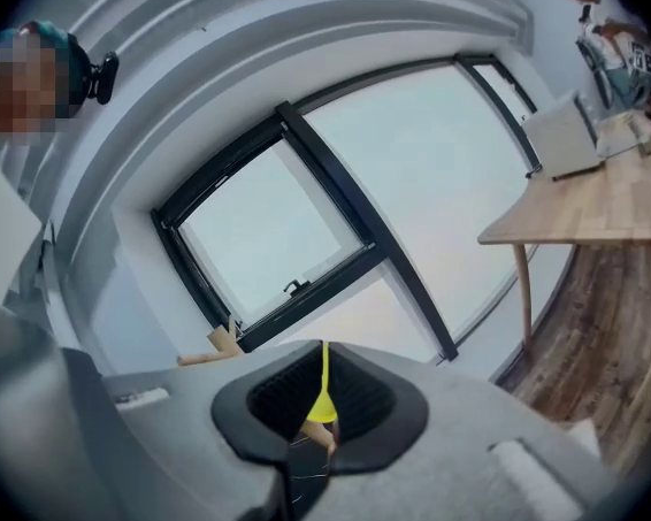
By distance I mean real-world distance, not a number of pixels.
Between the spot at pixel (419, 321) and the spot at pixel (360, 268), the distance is 49.7 centimetres.
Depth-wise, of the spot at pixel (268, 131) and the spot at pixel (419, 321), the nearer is the spot at pixel (268, 131).
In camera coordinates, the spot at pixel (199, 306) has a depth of 75.5 centimetres.
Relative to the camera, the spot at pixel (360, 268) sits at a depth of 81.0 centimetres.
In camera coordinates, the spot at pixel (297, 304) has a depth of 81.8 centimetres.
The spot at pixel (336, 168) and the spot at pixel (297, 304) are 66.3 centimetres apart.
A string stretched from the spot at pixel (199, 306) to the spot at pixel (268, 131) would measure 95.2 centimetres.
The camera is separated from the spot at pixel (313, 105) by 77.0 centimetres.
